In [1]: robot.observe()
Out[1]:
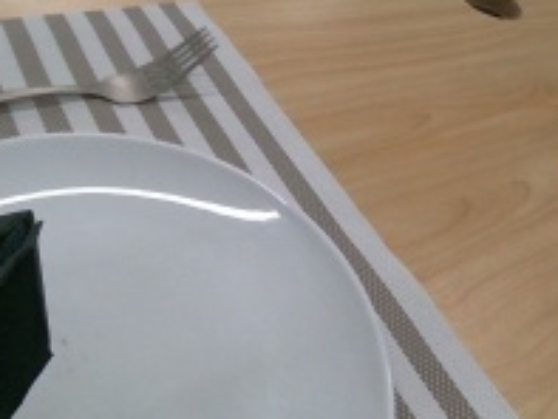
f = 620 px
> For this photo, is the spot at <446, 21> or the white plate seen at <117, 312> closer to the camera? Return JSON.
{"answer": "white plate seen at <117, 312>"}
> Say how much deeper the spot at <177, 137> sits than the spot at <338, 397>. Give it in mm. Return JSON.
{"answer_mm": 89}
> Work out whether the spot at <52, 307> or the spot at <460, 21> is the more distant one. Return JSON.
{"answer": "spot at <460, 21>"}
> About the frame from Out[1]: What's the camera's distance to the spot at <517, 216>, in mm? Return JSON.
{"answer_mm": 303}
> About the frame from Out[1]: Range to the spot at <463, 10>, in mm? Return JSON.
{"answer_mm": 448}
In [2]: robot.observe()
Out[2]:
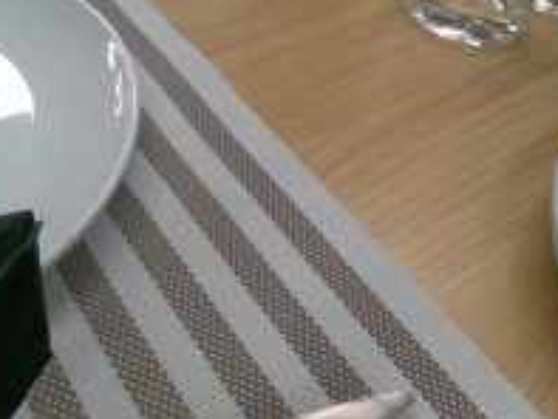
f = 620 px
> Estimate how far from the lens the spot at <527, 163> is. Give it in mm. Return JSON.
{"answer_mm": 248}
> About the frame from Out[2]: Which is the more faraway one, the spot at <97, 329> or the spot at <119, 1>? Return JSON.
{"answer": "spot at <119, 1>"}
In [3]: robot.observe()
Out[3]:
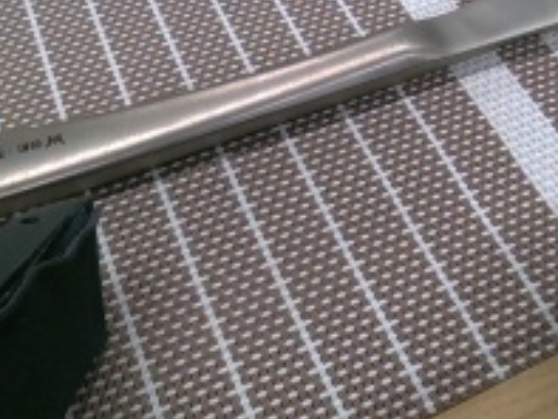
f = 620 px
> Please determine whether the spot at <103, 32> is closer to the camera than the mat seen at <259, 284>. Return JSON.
{"answer": false}
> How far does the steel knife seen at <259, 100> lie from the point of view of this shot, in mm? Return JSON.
{"answer_mm": 117}
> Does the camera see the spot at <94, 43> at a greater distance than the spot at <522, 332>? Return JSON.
{"answer": true}
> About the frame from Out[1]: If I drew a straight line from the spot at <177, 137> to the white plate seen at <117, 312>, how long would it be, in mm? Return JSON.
{"answer_mm": 104}
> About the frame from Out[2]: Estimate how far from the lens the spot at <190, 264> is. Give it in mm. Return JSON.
{"answer_mm": 194}
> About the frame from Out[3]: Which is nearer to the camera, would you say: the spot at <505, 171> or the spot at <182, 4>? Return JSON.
{"answer": "spot at <505, 171>"}
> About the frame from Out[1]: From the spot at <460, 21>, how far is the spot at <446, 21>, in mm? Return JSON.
{"answer_mm": 12}
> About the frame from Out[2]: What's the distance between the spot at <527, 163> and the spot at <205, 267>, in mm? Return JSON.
{"answer_mm": 141}
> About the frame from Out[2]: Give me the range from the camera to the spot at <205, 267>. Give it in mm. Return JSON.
{"answer_mm": 194}
